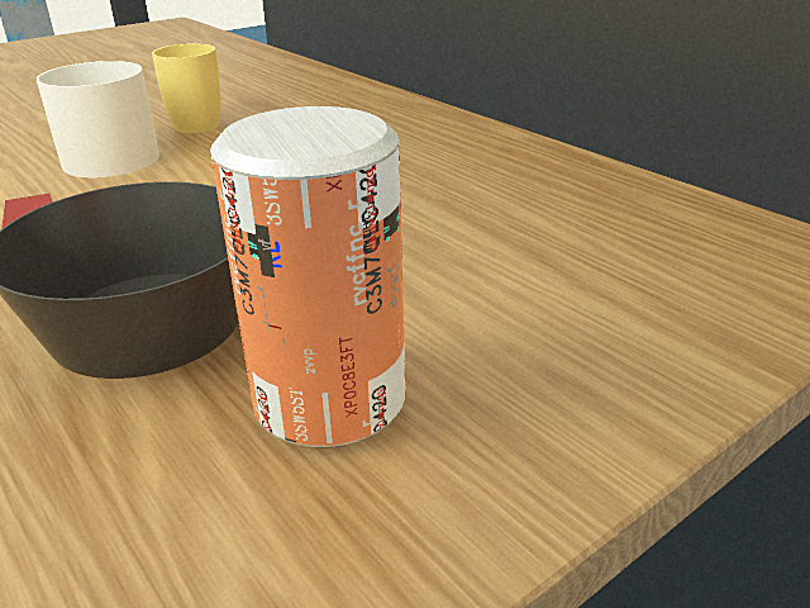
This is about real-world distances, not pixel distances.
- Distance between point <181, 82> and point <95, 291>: 273 millimeters
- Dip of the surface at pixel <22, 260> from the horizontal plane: 74°
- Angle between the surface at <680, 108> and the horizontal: 90°
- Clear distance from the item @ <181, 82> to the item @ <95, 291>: 239 millimeters
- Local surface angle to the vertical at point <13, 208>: 90°
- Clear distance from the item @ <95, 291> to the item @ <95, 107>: 161 millimeters
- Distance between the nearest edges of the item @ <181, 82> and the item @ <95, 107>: 33 millimeters
